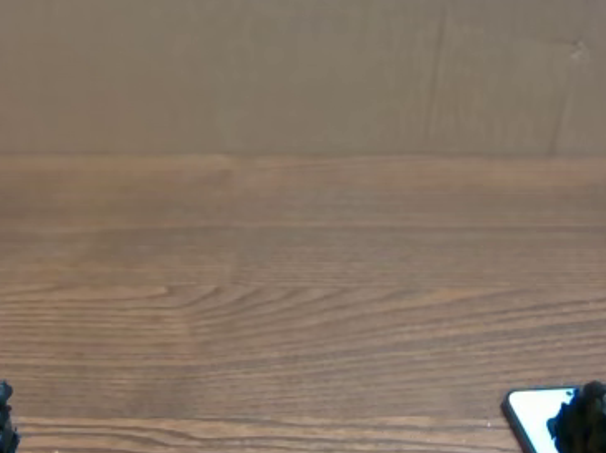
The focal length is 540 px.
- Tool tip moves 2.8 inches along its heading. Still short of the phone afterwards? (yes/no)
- yes
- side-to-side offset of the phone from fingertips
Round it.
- Taken left-right from the claw, the phone is located 6 inches right.
